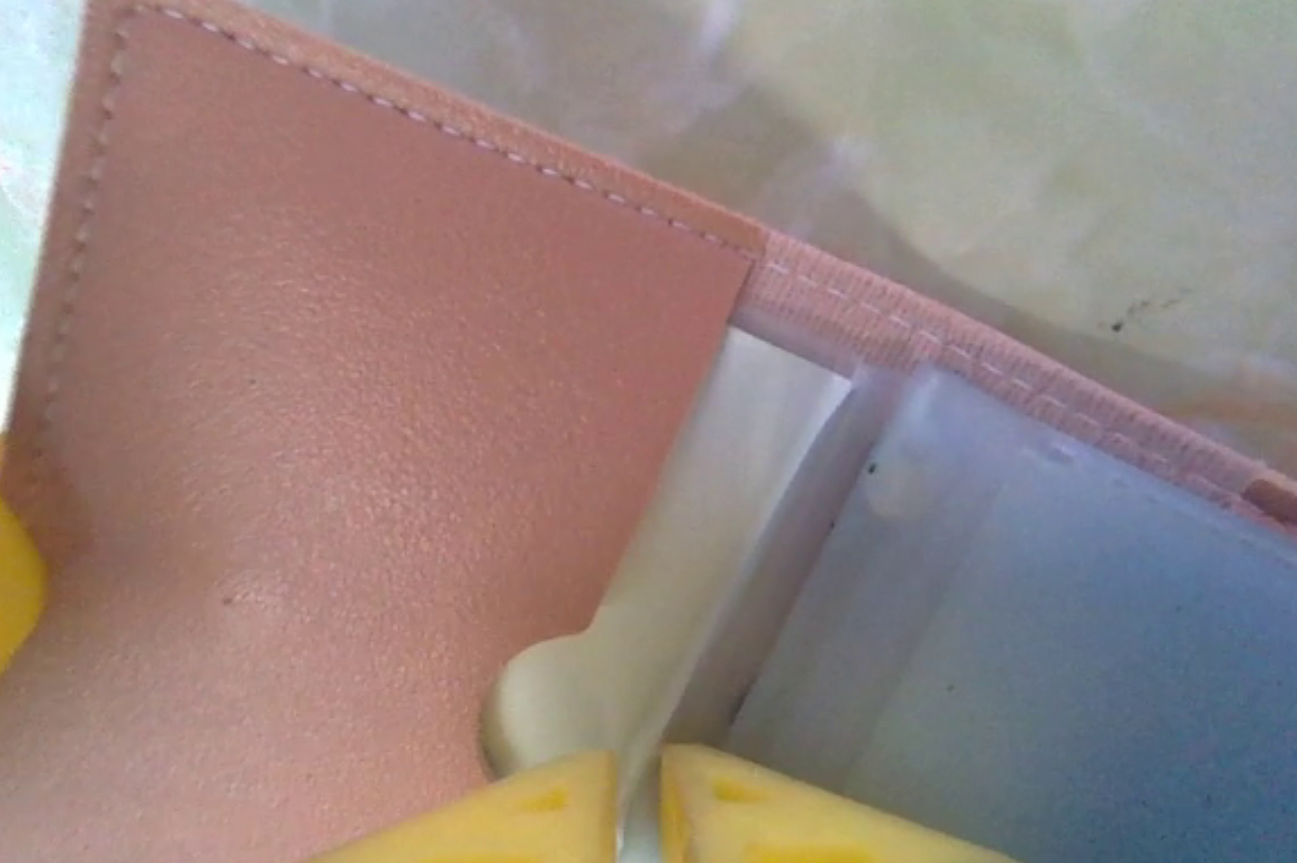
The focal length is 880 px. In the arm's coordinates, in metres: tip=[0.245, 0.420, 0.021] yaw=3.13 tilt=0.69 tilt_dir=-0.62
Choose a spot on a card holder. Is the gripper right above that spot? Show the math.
Card holder: pixel (373, 346)
Where the gripper would land: (639, 788)
Error right in the picture ≈ -0.014 m
Error up in the picture ≈ 0.047 m
Picture right, in the arm's axes = (cos(yaw), sin(yaw)) = (cos(3.13), sin(3.13)) = (-1.000, 0.012)
Picture up, in the arm's axes = (-sin(yaw), cos(yaw)) = (-0.012, -1.000)
Move = error right * picture right + error up * picture up = -0.014 * (-1.000, 0.012) + 0.047 * (-0.012, -1.000) = (0.013, -0.047) m
Target = tip + move = (0.245, 0.420) + (0.013, -0.047) = (0.258, 0.373) m
Length of the move = sqrt(0.013^2 + (-0.047)^2) = 0.049 m
Lined up (within 0.02 m)? 0.049 >= 0.02, so no
